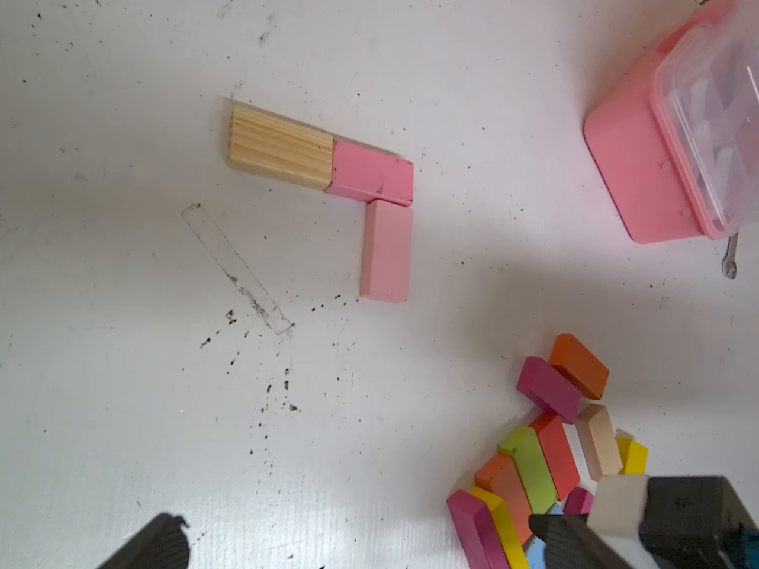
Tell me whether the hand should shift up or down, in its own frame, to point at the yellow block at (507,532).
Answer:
down
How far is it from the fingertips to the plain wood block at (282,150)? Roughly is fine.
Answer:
0.20 meters
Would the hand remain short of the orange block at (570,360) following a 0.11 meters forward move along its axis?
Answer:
yes
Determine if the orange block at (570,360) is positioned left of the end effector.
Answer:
no
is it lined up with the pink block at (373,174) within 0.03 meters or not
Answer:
no
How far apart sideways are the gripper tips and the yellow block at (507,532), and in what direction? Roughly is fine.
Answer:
right: 0.10 meters
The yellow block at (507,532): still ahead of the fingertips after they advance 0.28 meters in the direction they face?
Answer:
no
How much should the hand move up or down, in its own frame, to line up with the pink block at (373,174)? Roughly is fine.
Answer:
up: 0.05 meters
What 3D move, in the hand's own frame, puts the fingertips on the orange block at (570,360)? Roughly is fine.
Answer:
right: 0.17 meters, down: 0.10 meters, forward: 0.22 meters
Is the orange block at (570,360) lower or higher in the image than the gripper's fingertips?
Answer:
higher
